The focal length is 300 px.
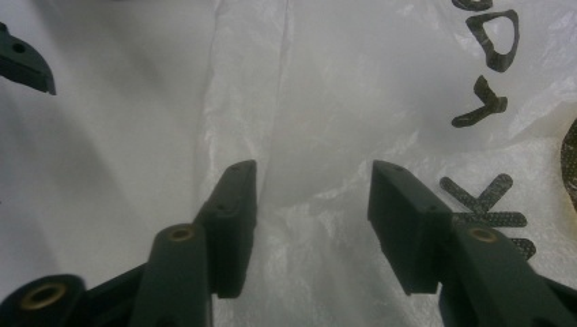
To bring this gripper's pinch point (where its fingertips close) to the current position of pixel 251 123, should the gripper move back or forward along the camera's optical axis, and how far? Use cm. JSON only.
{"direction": "forward", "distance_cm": 2.2}

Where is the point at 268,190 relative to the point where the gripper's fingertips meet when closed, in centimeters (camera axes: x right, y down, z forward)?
(-1.6, 0.3, 0.1)

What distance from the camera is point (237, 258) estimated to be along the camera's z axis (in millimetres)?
72

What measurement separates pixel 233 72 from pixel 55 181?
100mm

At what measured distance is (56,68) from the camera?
16.6 centimetres

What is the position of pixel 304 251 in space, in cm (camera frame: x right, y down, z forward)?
(0.6, 3.5, 11.8)

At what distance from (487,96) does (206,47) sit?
5.78 inches

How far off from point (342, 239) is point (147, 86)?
127 millimetres

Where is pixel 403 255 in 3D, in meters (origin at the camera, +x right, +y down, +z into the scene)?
(0.030, 0.024, 0.077)

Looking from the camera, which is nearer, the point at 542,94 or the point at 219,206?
the point at 219,206

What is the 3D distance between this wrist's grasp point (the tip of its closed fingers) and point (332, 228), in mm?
21

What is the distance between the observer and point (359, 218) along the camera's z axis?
0.101 m

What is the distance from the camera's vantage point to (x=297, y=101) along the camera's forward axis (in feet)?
0.452

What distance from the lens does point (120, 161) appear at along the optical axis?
0.460 ft

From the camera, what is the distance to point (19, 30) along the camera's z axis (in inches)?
7.08

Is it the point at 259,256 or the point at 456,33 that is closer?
the point at 259,256

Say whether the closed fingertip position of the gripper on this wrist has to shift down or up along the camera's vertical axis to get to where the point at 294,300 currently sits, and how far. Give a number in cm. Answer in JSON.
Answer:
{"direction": "down", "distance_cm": 4.5}

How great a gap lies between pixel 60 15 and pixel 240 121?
0.149 metres

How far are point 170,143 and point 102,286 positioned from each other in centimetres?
9.0

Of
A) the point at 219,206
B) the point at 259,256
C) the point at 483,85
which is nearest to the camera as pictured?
the point at 219,206

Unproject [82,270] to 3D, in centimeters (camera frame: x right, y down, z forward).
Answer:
(-8.5, 4.4, 12.2)

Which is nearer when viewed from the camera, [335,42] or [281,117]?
[281,117]

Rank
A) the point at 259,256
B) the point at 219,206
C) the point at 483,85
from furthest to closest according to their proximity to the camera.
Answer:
the point at 483,85 > the point at 259,256 > the point at 219,206

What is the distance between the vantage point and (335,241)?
4.26 inches

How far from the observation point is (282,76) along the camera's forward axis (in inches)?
5.79

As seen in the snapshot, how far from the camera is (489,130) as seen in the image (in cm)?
13.5

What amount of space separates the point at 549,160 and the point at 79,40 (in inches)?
9.88
